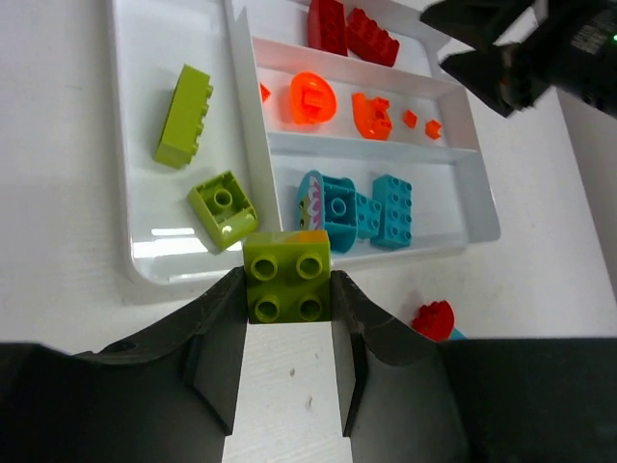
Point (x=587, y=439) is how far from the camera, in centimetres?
Maybe 2.9 centimetres.
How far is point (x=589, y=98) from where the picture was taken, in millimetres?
Approximately 261 millimetres.
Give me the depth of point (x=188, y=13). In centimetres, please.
About 30.3 centimetres from the camera.
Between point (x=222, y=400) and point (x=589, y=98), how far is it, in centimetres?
Straight line: 30.7 centimetres.
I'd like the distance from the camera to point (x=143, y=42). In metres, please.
0.278 metres.
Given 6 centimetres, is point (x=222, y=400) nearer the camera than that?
Nope.
